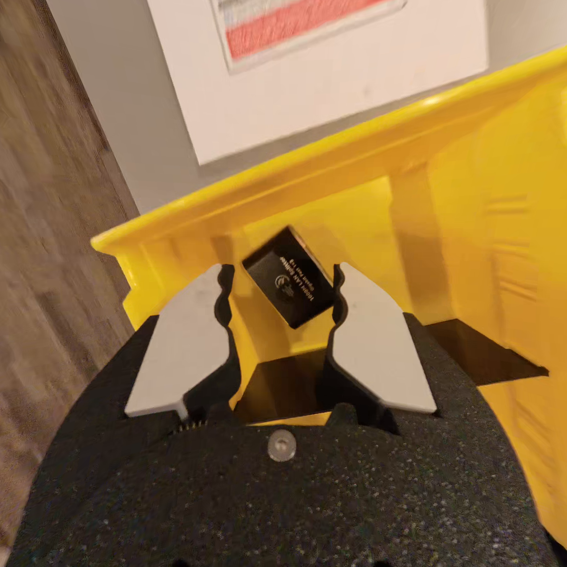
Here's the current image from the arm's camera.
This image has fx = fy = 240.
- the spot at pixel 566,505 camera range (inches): 6
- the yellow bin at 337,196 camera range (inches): 8
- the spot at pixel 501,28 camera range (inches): 6
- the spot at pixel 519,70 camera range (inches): 3
